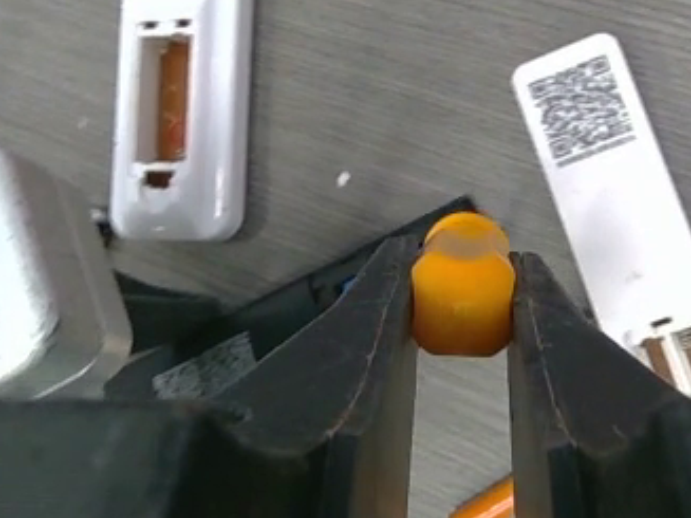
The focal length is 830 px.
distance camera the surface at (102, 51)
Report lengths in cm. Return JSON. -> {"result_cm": 33.7}
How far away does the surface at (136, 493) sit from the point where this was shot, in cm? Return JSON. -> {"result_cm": 3.4}
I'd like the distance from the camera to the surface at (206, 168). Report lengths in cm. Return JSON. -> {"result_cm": 29.6}
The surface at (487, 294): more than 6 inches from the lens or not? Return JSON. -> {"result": false}
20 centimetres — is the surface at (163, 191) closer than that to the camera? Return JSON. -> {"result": false}
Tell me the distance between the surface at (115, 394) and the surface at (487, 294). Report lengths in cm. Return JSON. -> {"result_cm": 22.4}
